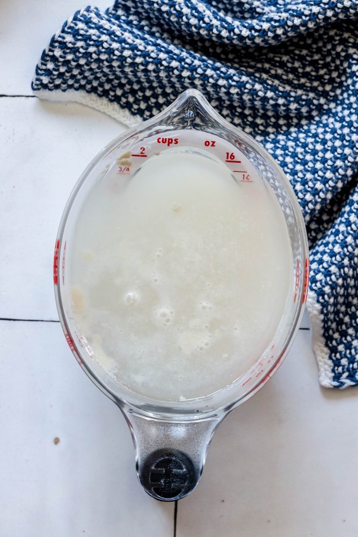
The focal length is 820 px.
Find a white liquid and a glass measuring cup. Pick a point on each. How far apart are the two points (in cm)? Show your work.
White liquid: at (179, 276), depth ≈ 34.5 cm
Glass measuring cup: at (202, 415), depth ≈ 34.0 cm
Gap across the image ≈ 5.8 cm
Depth gap = 34.5 - 34.0 = 0.5 cm
Straight-line distance = sqrt(gap across the image^2 + depth gap^2) = sqrt(5.8^2 + 0.5^2) = 5.8 cm
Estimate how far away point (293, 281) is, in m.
0.347
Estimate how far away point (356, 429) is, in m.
0.385
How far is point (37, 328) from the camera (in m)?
0.387
